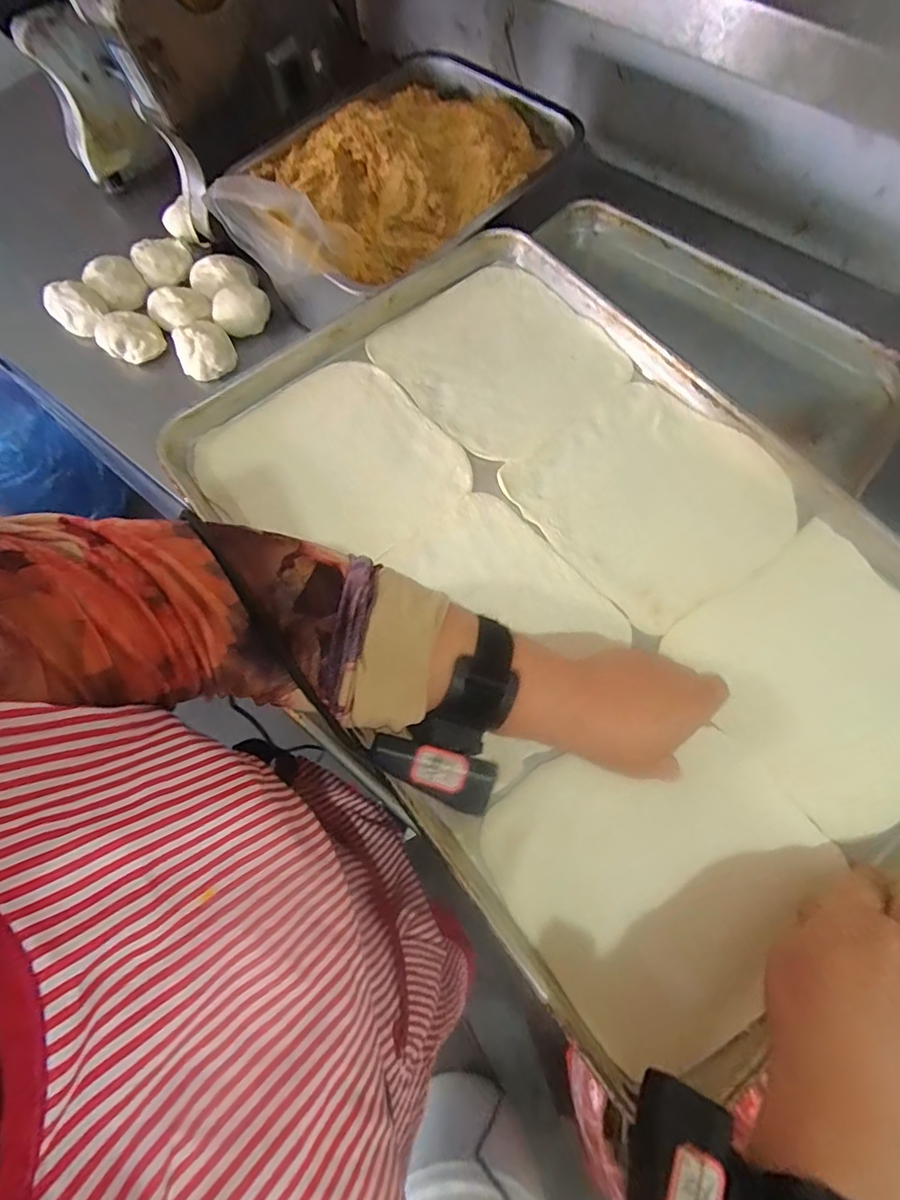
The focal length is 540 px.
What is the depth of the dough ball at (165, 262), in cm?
71.3
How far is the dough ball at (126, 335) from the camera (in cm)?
66.3
